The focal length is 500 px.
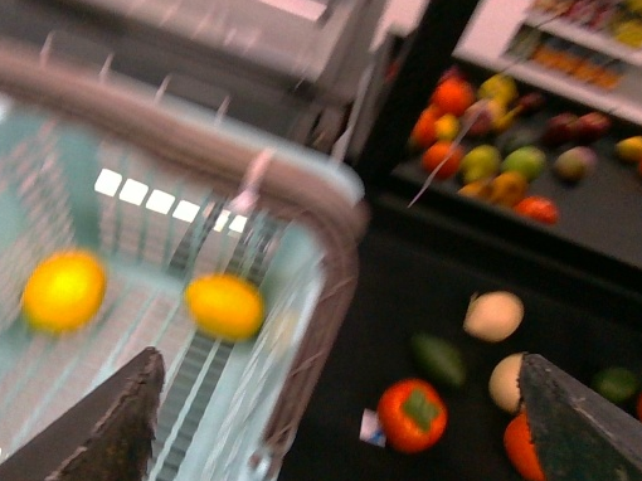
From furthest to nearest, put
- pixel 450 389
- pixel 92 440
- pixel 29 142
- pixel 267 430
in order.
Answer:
pixel 450 389, pixel 29 142, pixel 267 430, pixel 92 440

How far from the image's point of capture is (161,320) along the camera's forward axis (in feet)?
1.54

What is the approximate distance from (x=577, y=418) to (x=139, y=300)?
0.45 metres

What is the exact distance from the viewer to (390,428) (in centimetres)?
65.9

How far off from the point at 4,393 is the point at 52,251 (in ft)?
0.42

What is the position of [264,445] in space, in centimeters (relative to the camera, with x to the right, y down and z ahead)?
(-2.6, 9.3, 22.3)

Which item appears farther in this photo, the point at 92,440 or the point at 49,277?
the point at 49,277

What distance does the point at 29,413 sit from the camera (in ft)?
1.26

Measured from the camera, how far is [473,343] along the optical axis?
2.771 feet

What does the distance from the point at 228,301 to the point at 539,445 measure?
1.267ft

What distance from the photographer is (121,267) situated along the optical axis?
48.7 centimetres

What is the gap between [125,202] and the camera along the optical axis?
427 mm

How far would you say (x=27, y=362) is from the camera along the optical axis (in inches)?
16.07

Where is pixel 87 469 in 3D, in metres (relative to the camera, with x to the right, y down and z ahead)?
(-0.033, 0.032, 0.068)

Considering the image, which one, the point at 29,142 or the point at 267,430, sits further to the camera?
the point at 29,142

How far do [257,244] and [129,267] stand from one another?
0.14m

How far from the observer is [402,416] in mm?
660

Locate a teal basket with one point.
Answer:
[275,181]
